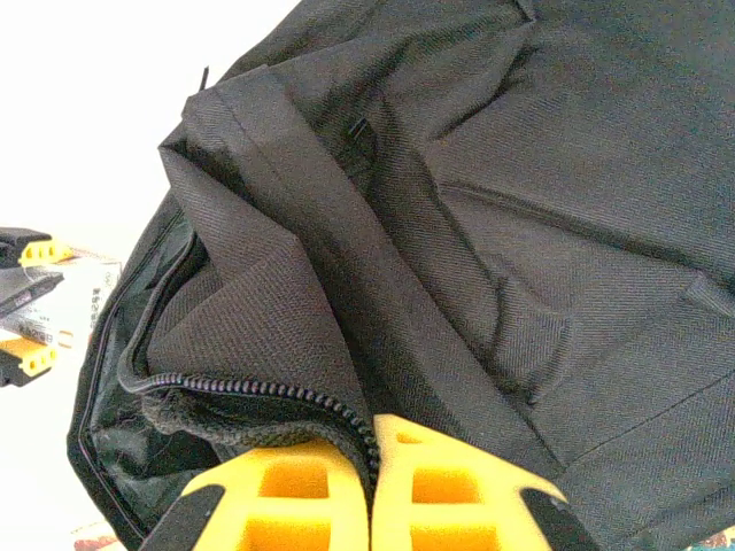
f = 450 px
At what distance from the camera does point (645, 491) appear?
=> Roughly 200 millimetres.
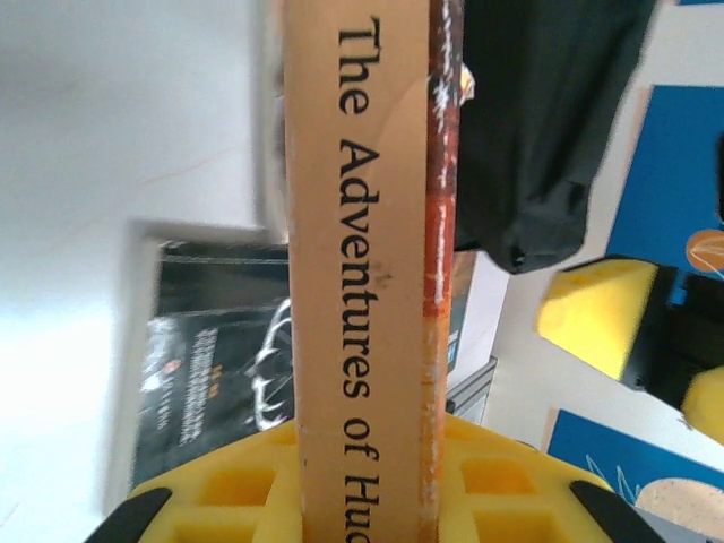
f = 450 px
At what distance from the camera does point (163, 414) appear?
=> Roughly 213 millimetres.
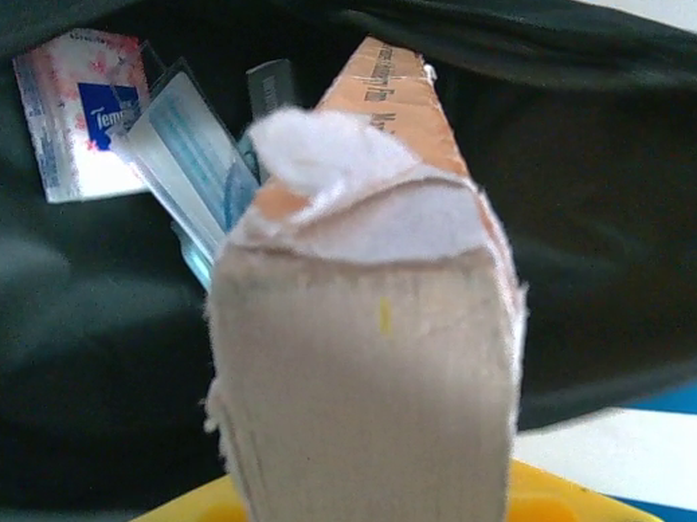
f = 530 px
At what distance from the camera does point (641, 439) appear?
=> Roughly 636 millimetres.
